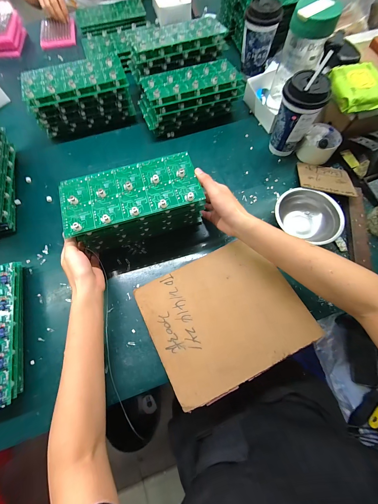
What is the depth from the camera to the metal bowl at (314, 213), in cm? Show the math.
Edges: (274, 216), (344, 216)
Actual span parallel to the image plane ~ 14.3 cm
Apparent span = 344 - 274 = 70 px
Focal length ~ 210 px
Distance from the camera = focal length * actual span / apparent span = 210 * 14.3 / 70 = 42.9 cm
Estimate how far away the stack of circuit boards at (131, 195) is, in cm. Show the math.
Edges: (62, 222), (201, 187)
Actual span parallel to the image plane ~ 27.3 cm
Apparent span = sqrt((201 - 62)**2 + (222 - 187)**2) = 143 px
Distance from the camera = focal length * actual span / apparent span = 210 * 27.3 / 143 = 40.1 cm
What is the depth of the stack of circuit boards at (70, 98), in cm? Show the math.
Edges: (24, 103), (127, 82)
Actual span parallel to the image plane ~ 26.4 cm
Apparent span = sqrt((127 - 24)**2 + (103 - 82)**2) = 105 px
Distance from the camera = focal length * actual span / apparent span = 210 * 26.4 / 105 = 52.8 cm
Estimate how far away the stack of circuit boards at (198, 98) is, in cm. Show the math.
Edges: (138, 106), (245, 81)
Actual span parallel to the image plane ~ 28.0 cm
Apparent span = sqrt((245 - 138)**2 + (106 - 81)**2) = 110 px
Distance from the camera = focal length * actual span / apparent span = 210 * 28.0 / 110 = 53.5 cm
